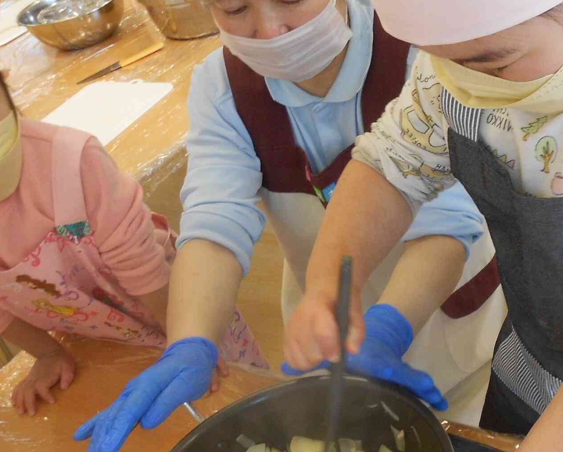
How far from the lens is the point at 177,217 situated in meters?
2.18

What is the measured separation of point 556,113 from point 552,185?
0.07m

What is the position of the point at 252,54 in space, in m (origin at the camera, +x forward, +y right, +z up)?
(0.98, -0.04, 0.25)

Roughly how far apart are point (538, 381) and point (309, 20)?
1.93 feet

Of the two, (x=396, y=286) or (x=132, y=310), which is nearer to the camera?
(x=396, y=286)

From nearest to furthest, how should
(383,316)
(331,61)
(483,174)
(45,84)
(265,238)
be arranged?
(483,174), (383,316), (331,61), (45,84), (265,238)

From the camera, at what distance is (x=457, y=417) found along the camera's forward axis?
1.21 m

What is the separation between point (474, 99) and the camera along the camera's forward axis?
23.4 inches

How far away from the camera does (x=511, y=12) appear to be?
1.58 ft

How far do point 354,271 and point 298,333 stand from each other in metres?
0.10

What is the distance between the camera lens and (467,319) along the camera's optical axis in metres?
1.14

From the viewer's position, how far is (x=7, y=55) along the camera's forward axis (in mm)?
2051

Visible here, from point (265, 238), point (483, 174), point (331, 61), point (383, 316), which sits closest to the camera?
point (483, 174)

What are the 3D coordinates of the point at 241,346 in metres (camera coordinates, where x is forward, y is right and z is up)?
(1.33, -0.08, -0.24)

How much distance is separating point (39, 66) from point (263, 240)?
943 mm

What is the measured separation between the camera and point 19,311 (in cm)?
116

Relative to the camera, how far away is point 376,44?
3.25ft

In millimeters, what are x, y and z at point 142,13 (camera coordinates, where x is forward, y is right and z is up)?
(2094, -423, 650)

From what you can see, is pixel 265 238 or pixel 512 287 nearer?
pixel 512 287

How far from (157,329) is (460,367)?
57 centimetres

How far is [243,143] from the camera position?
42.4 inches

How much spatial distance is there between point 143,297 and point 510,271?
64cm

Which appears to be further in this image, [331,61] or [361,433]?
[331,61]
